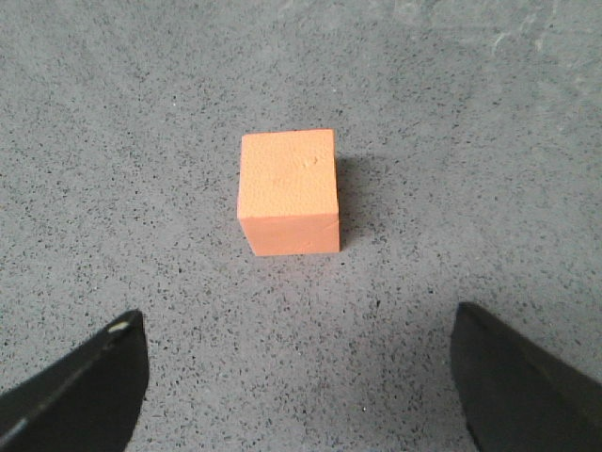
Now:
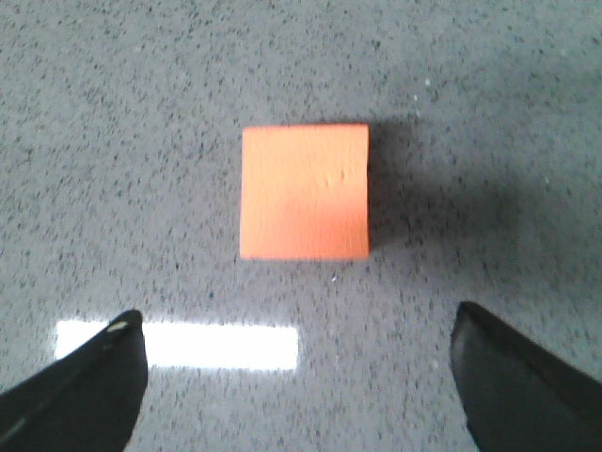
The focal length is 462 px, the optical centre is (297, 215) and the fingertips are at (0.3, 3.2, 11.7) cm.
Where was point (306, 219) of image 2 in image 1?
[289, 189]
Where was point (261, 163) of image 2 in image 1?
[255, 155]
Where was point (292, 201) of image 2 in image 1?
[278, 178]
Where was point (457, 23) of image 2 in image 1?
[396, 97]
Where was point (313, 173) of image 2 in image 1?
[294, 159]
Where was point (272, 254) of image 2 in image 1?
[263, 213]
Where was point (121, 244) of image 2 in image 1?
[134, 254]
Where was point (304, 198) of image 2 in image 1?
[287, 176]
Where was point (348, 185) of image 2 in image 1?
[320, 166]
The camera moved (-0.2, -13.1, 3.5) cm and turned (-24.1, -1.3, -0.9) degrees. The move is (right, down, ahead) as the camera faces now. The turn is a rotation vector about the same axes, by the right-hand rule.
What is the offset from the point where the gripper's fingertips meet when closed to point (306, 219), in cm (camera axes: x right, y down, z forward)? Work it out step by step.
Match in image 1: (289, 189)
Lens distortion: small
Corrected for the turn = (289, 189) rotated by (24.1, 1.3, 0.9) degrees = (301, -24)
Shift in y = -24 - 219 = -243 px
Pixels from centre = -24 - 215 = -239 px
Depth = (focal length × move down - pixels from centre × move ahead) / shift = (462 × (-13.1) - (-239) × 3.5) / (-243) = (-6052.2 - (-836.5)) / (-243) = -5215.7 / (-243) = 21.5 cm
Right of the camera = (x - centre x) × depth / focal length = (306 - 297) × 21.5 / 462 = 0.4 cm
Down from the camera = (y - centre y) × depth / focal length = (219 - 215) × 21.5 / 462 = 0.2 cm
Offset = (right, down, depth) - fingertips = (0.4, 0.2, 21.5) - (0.3, 3.2, 11.7) = (0.1, -3.0, 9.8) cm
Would the fingertips close on that exact spot? no
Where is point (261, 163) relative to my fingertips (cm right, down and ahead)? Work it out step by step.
Match in image 1: (255, 155)
Lens distortion: small
Corrected for the turn = (255, 155) rotated by (24.1, 1.3, 0.9) degrees = (263, -68)
Shift in y = -68 - 163 = -231 px
Pixels from centre = -68 - 215 = -283 px
Depth = (focal length × move down - pixels from centre × move ahead) / shift = (462 × (-13.1) - (-283) × 3.5) / (-231) = (-6052.2 - (-990.5)) / (-231) = -5061.7 / (-231) = 21.9 cm
Right of the camera = (x - centre x) × depth / focal length = (261 - 297) × 21.9 / 462 = -1.7 cm
Down from the camera = (y - centre y) × depth / focal length = (163 - 215) × 21.9 / 462 = -2.5 cm
Offset = (right, down, depth) - fingertips = (-1.7, -2.5, 21.9) - (0.3, 3.2, 11.7) = (-2.0, -5.7, 10.2) cm
Would the fingertips close on that exact spot? no
